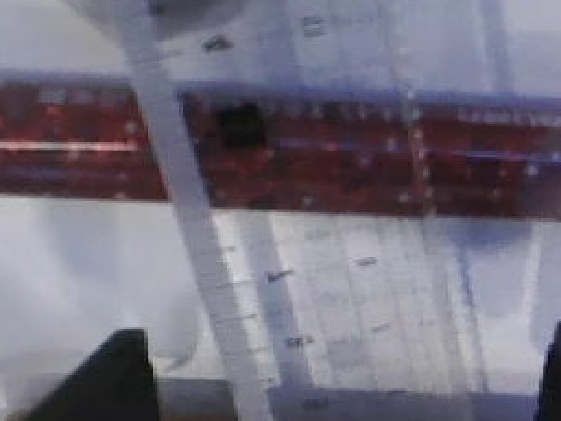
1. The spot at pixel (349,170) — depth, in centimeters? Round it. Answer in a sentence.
The spot at pixel (349,170) appears at a camera distance of 11 centimeters.
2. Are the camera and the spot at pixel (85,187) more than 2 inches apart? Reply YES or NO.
YES
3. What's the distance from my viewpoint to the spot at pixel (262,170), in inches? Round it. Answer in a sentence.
The distance between the lens and the spot at pixel (262,170) is 4 inches.
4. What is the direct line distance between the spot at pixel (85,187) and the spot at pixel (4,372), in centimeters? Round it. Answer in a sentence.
The segment joining the spot at pixel (85,187) and the spot at pixel (4,372) has a length of 4 centimeters.
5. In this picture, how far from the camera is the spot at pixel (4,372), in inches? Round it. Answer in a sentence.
The spot at pixel (4,372) lies at roughly 6 inches from the camera.
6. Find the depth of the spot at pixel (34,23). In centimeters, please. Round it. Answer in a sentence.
Relative to the camera, the spot at pixel (34,23) sits at a depth of 12 centimeters.
